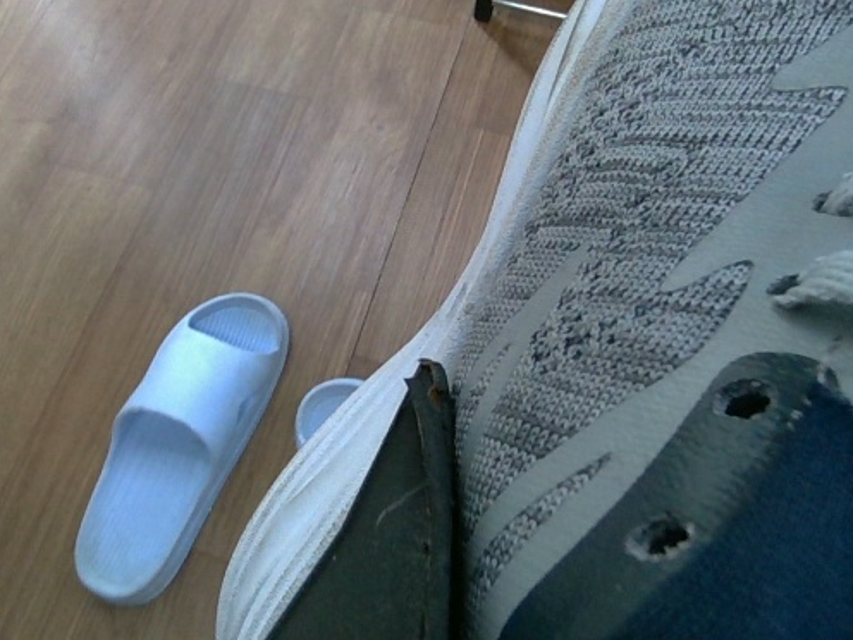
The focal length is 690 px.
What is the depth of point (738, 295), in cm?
7.3
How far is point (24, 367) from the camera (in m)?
0.58
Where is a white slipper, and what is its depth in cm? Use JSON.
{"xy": [181, 432], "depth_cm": 52.9}
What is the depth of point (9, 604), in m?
0.50
